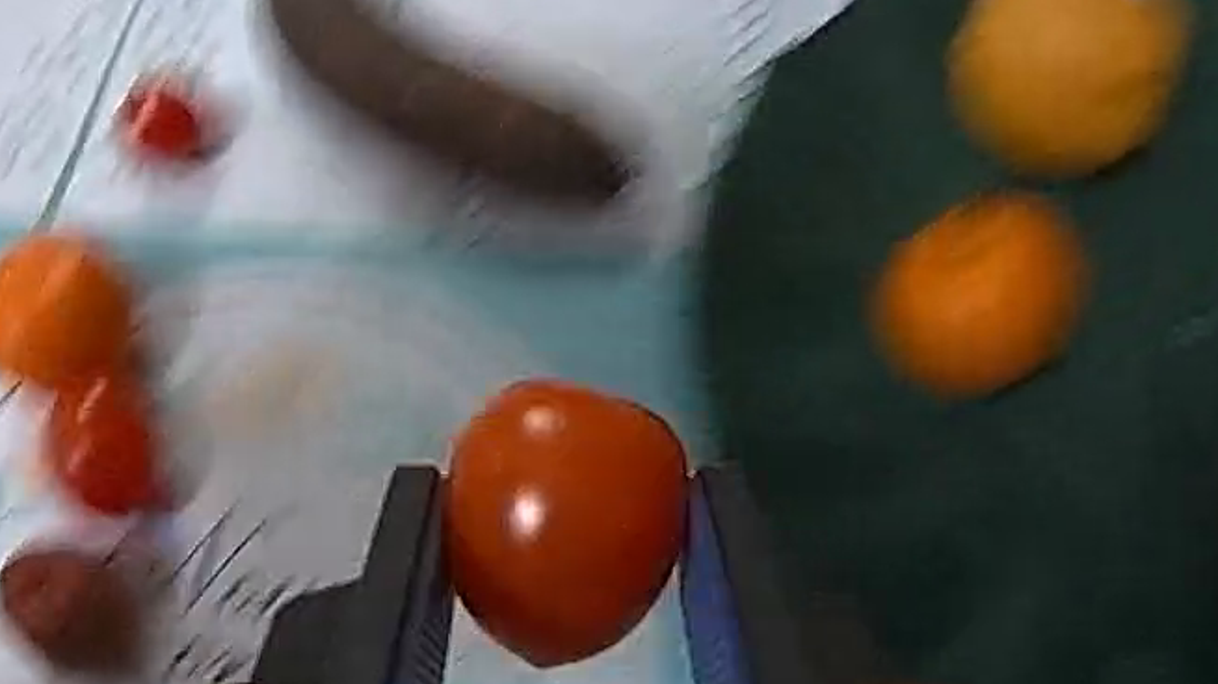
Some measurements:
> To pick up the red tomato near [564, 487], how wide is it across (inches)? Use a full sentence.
Side to side, the width of the red tomato near [564, 487] is about 0.9 inches.
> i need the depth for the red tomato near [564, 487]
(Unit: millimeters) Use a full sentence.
The distance from the camera to the red tomato near [564, 487] is 105 millimeters.
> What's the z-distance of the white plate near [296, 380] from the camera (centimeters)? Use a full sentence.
Measured from the camera, the white plate near [296, 380] is 26.9 centimeters away.
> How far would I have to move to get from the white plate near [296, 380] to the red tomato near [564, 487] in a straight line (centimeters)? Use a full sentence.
The red tomato near [564, 487] lies at a distance from the white plate near [296, 380] of about 17.7 centimeters.
